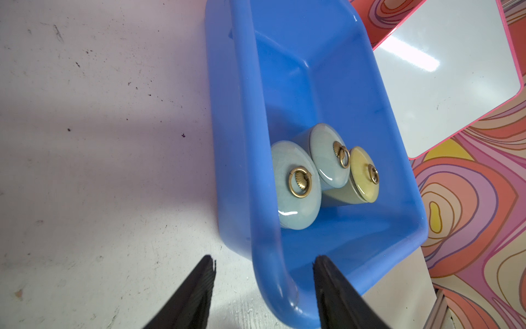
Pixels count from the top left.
Prompt: is the gripper right of the blue basket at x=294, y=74
Write 1 for yes and 0 for no.
Response: 0

Prompt: Please estimate how far the blue basket lies ahead of the gripper tips along its pointing axis. Give it in centimetres. Round it.
Response: 36

